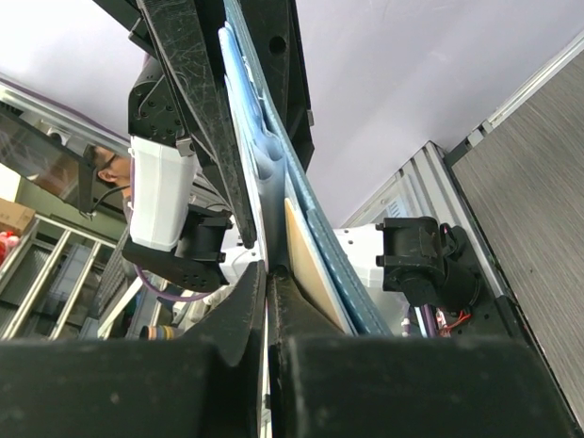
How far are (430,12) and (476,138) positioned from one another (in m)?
0.209

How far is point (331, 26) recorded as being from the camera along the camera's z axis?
0.608 meters

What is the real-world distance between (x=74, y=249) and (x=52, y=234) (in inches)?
11.11

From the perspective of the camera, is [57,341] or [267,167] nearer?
[57,341]

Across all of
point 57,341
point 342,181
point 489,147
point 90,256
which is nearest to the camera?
point 57,341

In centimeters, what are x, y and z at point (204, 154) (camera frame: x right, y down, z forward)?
(-4.7, -3.5, 21.8)

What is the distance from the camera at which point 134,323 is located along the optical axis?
379.5 centimetres

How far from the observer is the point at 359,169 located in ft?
2.584

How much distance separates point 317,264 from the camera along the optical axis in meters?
0.105

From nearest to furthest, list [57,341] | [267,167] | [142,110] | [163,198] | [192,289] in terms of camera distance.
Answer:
[57,341], [267,167], [142,110], [163,198], [192,289]

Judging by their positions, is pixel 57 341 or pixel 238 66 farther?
pixel 238 66

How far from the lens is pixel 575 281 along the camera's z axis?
427mm

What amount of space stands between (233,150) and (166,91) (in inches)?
6.18

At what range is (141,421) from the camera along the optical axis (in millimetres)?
29

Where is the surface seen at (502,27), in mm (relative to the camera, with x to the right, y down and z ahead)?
(312, -284, 615)

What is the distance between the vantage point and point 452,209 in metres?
0.618

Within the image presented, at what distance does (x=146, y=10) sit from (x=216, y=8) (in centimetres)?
2.9

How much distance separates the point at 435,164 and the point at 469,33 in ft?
0.668

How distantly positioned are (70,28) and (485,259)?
666 millimetres

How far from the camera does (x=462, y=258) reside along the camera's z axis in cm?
55.8

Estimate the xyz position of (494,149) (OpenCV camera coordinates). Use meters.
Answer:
(0.294, -0.101, 0.602)

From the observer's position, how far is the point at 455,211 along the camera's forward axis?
61.1cm
